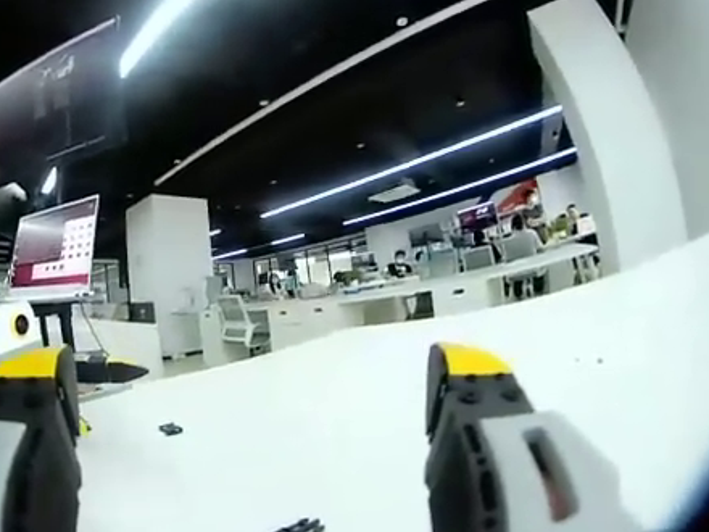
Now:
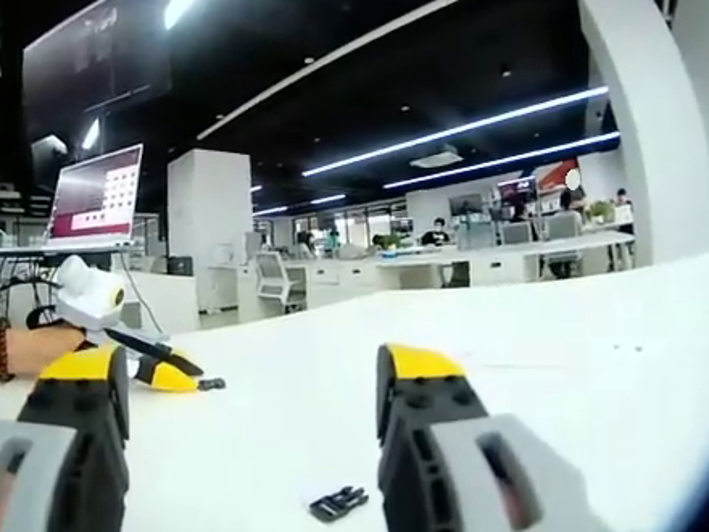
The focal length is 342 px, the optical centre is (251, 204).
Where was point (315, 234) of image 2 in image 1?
[276, 274]
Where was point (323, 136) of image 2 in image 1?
[280, 177]
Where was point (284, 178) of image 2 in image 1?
[243, 220]
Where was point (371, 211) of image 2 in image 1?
[331, 249]
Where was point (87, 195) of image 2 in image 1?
[46, 245]
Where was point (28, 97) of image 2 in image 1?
out of view
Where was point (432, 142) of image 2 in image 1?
[390, 176]
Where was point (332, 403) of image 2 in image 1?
[290, 442]
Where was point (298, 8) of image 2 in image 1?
[253, 52]
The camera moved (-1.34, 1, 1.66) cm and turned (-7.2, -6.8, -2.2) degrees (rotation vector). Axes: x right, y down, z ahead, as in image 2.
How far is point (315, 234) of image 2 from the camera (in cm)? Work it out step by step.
In image 1: (276, 274)
Lens distortion: small
With the camera's turn undone = (276, 274) rotated by (7.2, 6.8, 2.2) degrees = (315, 232)
Parallax in y = 232 - 234 = -2 px, too small to triangulate
Depth by eye: about 529.8 cm
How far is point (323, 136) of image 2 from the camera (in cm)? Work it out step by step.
In image 1: (280, 177)
Lens distortion: small
With the camera's turn undone = (280, 177) rotated by (7.2, 6.8, 2.2) degrees = (324, 134)
Parallax in y = 134 - 136 = -2 px, too small to triangulate
Depth by eye: about 500.9 cm
